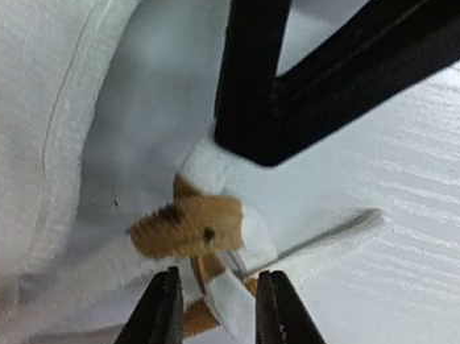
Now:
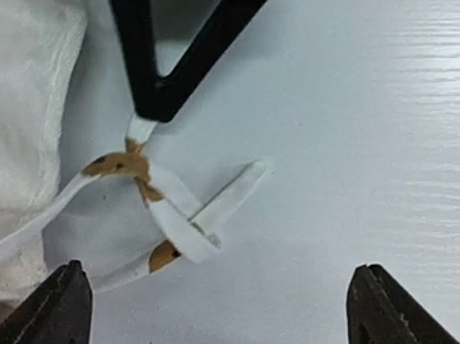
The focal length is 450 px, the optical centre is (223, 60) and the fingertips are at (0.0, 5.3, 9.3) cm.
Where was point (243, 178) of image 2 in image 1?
[350, 234]
